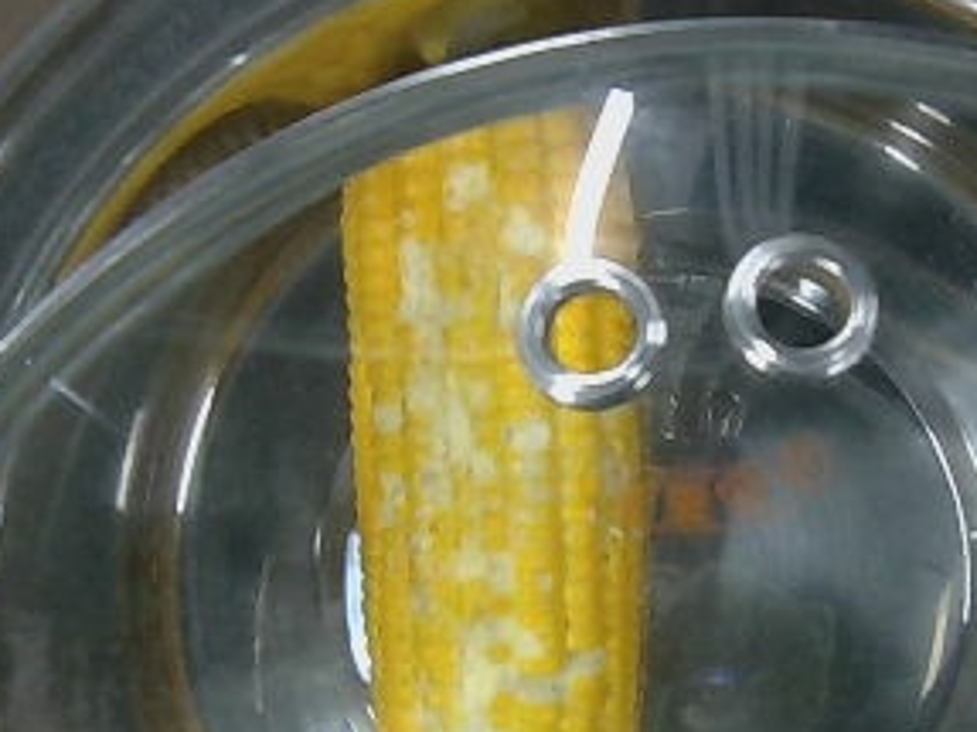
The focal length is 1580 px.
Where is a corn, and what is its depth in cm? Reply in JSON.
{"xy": [498, 495], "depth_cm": 25.8}
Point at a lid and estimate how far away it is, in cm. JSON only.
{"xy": [634, 461], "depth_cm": 26.7}
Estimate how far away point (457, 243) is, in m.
0.25
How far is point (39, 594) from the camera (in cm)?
22.8
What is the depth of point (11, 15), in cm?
35.5
